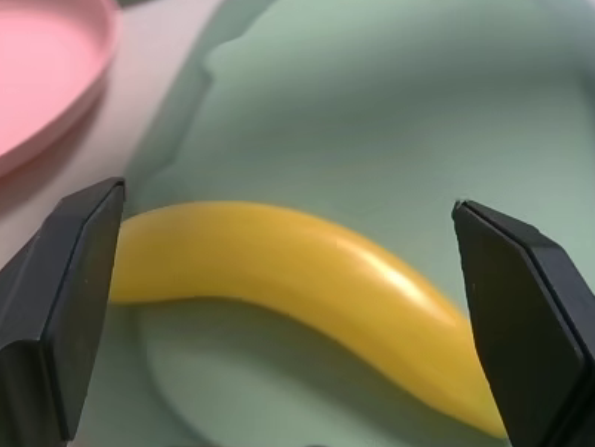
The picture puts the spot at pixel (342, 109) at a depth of 0.303 m.
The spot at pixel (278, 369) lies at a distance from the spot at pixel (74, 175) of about 0.150 m.
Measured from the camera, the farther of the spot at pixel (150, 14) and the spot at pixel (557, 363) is the spot at pixel (150, 14).
